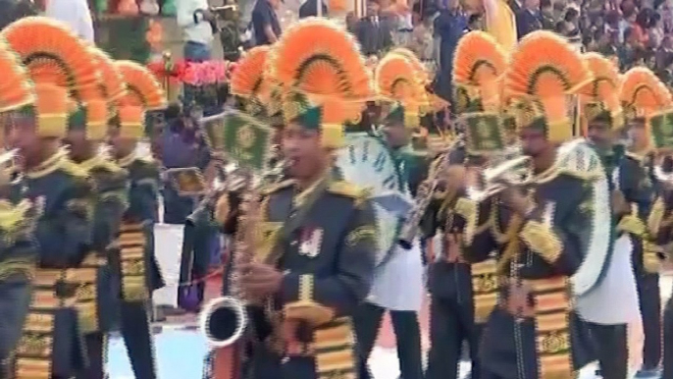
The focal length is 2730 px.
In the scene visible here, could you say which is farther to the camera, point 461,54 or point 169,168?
point 169,168

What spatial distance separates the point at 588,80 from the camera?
12.3m

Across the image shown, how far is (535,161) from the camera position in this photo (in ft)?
38.8

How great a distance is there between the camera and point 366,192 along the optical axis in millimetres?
10172

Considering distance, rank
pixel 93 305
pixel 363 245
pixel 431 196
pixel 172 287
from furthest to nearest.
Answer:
pixel 172 287 > pixel 431 196 > pixel 93 305 > pixel 363 245

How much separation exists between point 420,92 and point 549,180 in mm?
5682

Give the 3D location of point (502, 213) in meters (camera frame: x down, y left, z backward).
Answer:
(0.11, -0.73, -12.04)

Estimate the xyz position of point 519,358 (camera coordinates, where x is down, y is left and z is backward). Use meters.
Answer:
(0.72, -0.78, -11.59)

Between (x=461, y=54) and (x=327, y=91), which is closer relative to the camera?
(x=327, y=91)

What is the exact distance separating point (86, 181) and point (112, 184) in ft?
4.13

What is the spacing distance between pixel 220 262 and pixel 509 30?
363 inches

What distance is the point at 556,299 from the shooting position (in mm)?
11555

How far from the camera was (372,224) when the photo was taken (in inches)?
389

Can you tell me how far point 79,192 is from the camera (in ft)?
36.3

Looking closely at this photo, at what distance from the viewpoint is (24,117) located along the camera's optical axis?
10227 mm

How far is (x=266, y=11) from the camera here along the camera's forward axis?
1031 inches

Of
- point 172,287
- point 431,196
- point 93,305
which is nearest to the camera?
point 93,305

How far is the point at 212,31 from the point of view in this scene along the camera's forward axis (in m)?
27.2

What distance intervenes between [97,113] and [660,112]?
5.62m

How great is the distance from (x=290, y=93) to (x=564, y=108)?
81.2 inches

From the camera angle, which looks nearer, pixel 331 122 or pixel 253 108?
pixel 331 122

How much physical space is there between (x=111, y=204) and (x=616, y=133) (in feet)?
15.1

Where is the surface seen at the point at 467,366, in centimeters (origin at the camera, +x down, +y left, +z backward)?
(106, -79, -1637)
